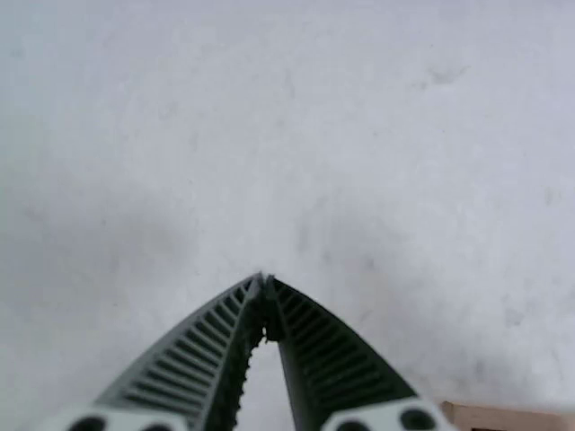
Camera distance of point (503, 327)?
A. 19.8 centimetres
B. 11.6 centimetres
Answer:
A. 19.8 centimetres
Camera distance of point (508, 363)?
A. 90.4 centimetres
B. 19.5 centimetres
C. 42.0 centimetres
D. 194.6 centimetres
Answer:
B. 19.5 centimetres
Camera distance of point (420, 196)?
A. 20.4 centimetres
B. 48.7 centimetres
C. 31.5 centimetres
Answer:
A. 20.4 centimetres
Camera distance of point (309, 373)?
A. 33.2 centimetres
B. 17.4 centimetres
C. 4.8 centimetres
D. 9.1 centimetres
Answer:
D. 9.1 centimetres
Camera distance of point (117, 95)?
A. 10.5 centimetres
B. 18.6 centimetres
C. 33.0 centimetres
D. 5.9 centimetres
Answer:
B. 18.6 centimetres
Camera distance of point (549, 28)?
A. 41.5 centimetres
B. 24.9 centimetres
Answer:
B. 24.9 centimetres
